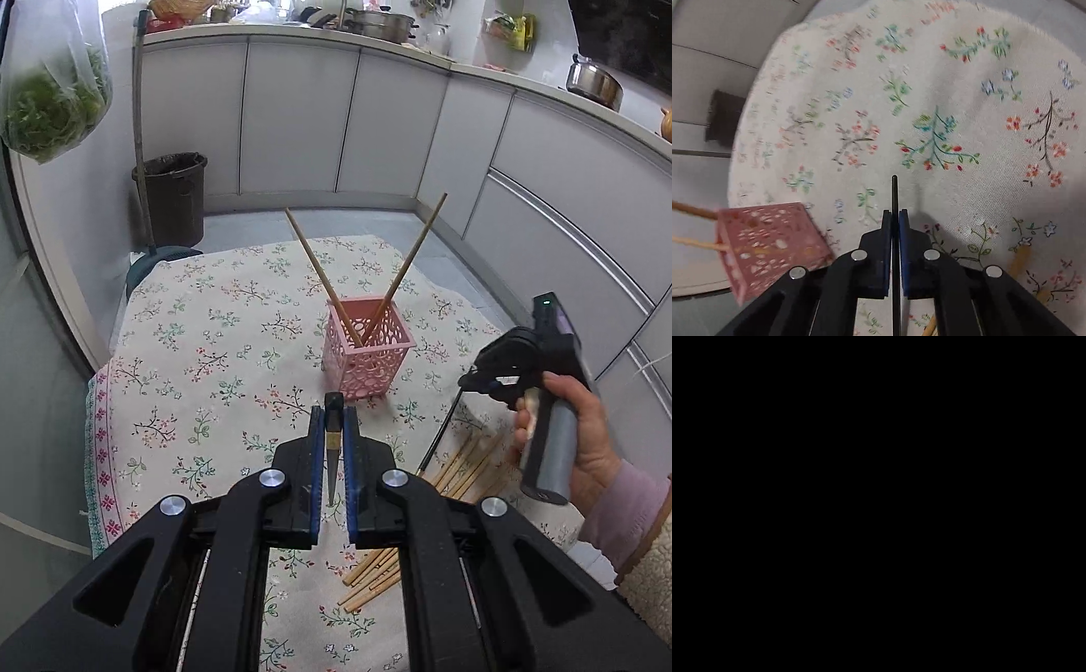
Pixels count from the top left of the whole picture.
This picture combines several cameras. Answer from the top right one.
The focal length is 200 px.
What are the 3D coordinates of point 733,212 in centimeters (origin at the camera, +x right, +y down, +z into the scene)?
(-12.9, 3.8, 13.5)

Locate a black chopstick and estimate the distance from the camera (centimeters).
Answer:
[895, 193], 13.0 centimeters

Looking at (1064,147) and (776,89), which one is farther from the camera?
(776,89)

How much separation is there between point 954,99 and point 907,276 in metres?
0.111

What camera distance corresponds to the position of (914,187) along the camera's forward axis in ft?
0.450

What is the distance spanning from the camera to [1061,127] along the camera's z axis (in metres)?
0.082

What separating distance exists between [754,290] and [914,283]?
12.7 cm

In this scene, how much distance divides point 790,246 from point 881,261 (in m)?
0.120

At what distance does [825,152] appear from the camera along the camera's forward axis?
0.624ft

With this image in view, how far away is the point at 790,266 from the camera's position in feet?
0.465

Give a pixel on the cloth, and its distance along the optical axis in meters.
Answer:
(963, 116), 0.119 meters

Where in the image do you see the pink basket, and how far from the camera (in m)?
(770, 238), 0.147 m

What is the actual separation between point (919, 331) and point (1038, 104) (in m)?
0.201

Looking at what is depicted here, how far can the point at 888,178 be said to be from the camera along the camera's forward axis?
0.149m

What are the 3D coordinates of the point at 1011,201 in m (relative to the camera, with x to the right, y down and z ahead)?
(0.081, 0.021, 0.101)

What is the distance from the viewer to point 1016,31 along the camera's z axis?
91mm

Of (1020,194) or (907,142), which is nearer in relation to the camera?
(1020,194)

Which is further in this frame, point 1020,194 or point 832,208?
point 832,208

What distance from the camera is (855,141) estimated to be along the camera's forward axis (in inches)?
6.65

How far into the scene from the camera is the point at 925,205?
0.133 m
